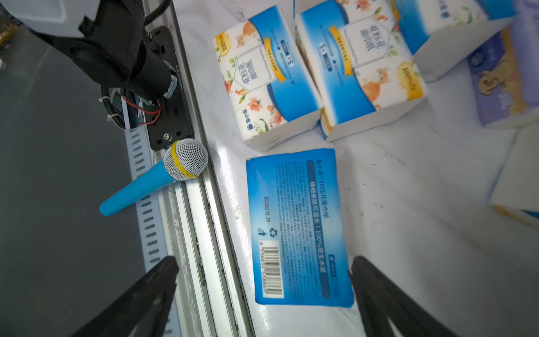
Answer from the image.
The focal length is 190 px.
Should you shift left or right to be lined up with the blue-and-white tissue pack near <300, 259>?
My answer: right.
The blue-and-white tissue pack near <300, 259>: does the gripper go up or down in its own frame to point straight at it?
Move the gripper down.
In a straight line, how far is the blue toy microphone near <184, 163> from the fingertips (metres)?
I'd put it at 0.179 metres.
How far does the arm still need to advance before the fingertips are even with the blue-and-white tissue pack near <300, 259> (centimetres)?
Approximately 5.2 centimetres.
